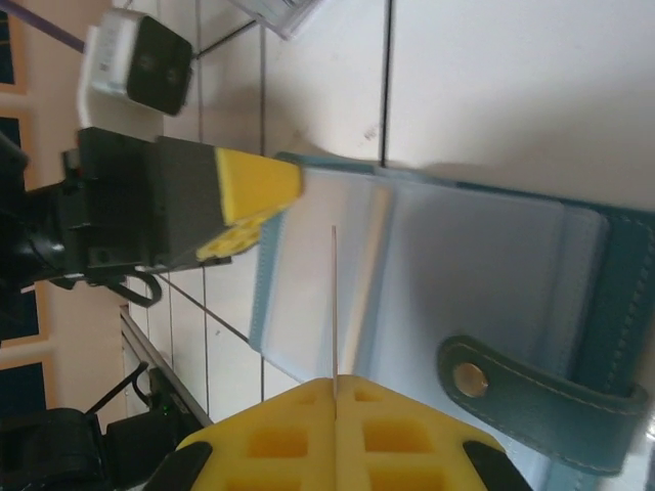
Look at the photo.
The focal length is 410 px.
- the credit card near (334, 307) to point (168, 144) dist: 101 millimetres
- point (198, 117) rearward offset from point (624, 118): 218 millimetres
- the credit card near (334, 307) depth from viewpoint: 171 millimetres
